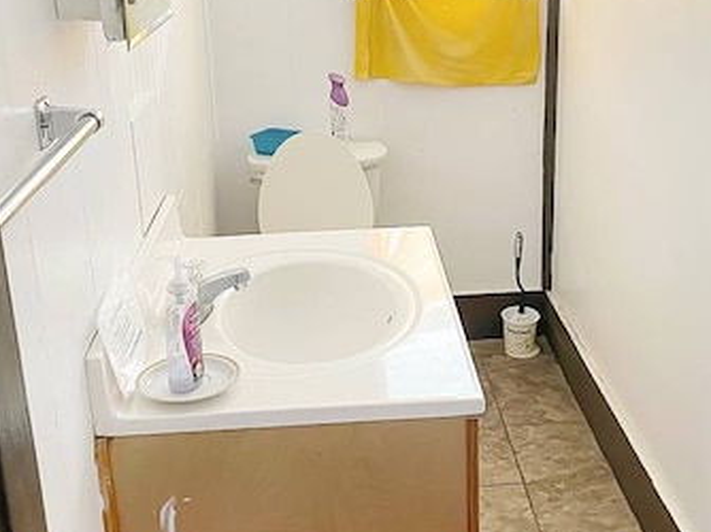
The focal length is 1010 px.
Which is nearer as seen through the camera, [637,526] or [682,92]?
[682,92]

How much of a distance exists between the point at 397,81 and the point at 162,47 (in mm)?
1047

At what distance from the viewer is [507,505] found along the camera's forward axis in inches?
95.3

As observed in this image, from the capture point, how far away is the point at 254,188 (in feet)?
9.80

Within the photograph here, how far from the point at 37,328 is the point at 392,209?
2.08 metres

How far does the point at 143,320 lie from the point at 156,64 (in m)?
0.63

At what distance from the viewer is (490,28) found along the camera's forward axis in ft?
9.41

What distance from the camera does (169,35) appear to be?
7.09 feet

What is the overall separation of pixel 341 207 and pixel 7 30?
157 cm

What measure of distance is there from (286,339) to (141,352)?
1.17 feet

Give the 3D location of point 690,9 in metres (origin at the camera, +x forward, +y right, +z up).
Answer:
(1.87, 0.63, 0.48)

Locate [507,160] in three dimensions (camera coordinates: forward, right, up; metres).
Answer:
(3.06, 0.46, 0.32)

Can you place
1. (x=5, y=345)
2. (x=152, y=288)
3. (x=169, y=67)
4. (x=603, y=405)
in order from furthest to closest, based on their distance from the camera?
1. (x=603, y=405)
2. (x=169, y=67)
3. (x=152, y=288)
4. (x=5, y=345)

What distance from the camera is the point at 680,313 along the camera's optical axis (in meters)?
2.02

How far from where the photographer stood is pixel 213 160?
9.73 feet

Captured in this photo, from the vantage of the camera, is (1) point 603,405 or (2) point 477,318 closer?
(1) point 603,405

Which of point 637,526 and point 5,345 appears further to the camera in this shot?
point 637,526

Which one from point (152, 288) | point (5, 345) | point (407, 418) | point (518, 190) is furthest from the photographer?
point (518, 190)

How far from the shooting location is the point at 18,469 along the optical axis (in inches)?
29.2

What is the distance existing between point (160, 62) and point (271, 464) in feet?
3.19

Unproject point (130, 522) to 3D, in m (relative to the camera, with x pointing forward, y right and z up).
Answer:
(1.42, -0.31, -0.35)

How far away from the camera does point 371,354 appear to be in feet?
4.91

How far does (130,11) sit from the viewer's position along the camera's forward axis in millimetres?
1254
